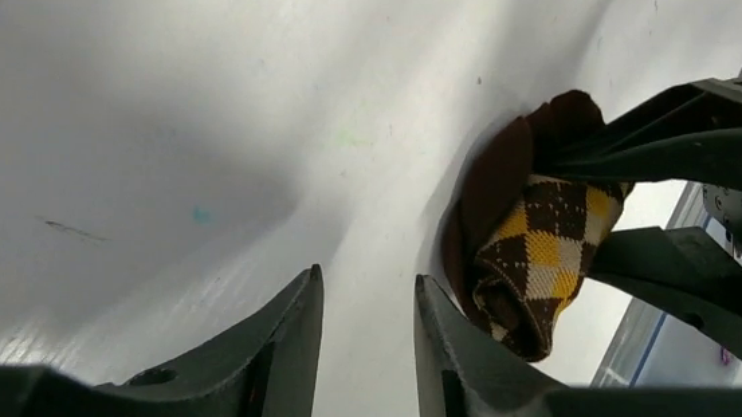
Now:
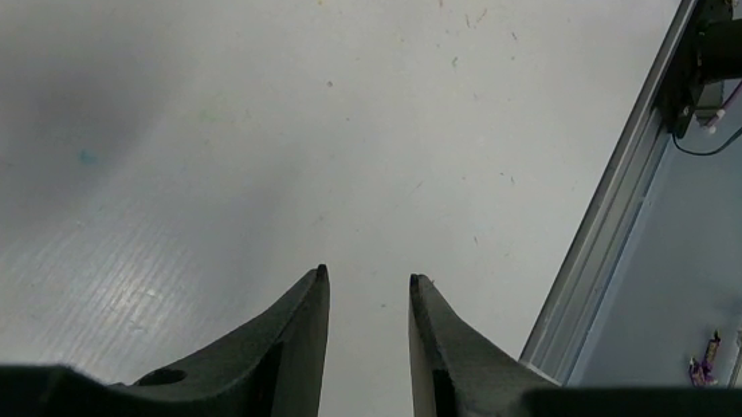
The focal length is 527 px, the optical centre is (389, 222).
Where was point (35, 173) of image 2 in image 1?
[136, 245]
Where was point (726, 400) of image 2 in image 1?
on the gripper
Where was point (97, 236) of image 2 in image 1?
[212, 316]
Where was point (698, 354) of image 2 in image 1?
hidden
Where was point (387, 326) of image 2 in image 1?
hidden
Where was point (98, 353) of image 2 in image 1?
out of view
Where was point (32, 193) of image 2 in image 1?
[132, 273]
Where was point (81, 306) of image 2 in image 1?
hidden
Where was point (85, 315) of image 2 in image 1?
hidden
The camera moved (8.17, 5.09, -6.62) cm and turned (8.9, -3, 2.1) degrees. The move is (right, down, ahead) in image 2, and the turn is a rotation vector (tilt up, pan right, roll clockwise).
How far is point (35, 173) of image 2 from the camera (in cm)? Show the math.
In image 1: (136, 245)
Lens distortion: small
Without the rotation = (136, 245) rotated by (-8.9, 3, -2.1) degrees = (167, 336)
Shift in y = 336 - 173 = 163 px
Pixels from centre = 336 - 222 = 114 px
Depth = (focal length × move down - pixels from centre × move ahead) / shift = (527 × 5.09 - 114 × (-6.62)) / 163 = (2682.43 - (-754.68)) / 163 = 3437.11 / 163 = 21.1 cm
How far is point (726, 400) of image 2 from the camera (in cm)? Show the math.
In image 1: it moves with the camera, so can't triangulate
Depth ≈ 3.4 cm
